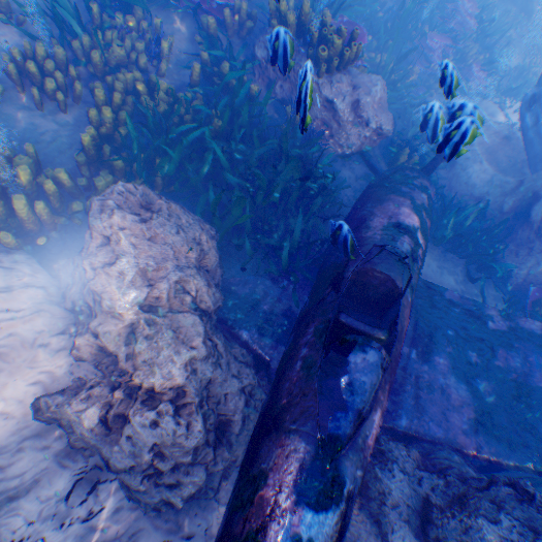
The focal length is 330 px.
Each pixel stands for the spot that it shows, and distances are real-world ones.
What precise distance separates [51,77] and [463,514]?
7.54 meters

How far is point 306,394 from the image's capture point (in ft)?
9.47

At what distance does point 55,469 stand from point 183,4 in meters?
7.97

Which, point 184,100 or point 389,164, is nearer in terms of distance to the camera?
point 184,100

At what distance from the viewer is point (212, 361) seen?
342 cm

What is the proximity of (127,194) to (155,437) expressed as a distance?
231 centimetres

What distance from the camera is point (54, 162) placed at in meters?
4.88

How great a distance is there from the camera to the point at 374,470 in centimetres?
335

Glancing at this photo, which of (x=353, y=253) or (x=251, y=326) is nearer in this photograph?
(x=353, y=253)

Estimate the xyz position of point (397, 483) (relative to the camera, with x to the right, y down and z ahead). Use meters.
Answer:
(1.24, 2.07, 3.22)

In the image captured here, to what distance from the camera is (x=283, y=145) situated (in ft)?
16.9

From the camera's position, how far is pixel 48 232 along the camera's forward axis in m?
4.44

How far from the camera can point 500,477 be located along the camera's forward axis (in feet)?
10.1

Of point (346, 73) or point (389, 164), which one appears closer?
point (346, 73)

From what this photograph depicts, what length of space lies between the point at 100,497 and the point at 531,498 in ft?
12.8

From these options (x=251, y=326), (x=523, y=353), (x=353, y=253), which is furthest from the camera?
(x=523, y=353)

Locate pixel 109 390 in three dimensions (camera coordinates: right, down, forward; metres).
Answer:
(-1.46, 1.09, 3.15)

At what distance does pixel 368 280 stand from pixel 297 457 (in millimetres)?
2212

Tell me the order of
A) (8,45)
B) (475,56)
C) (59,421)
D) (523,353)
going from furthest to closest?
1. (475,56)
2. (8,45)
3. (523,353)
4. (59,421)

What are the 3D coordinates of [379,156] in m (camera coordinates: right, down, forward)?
(2.62, -2.77, 7.72)

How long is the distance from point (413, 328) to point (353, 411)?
115 inches

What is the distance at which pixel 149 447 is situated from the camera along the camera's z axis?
2953 millimetres

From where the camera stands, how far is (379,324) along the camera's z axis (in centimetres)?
404
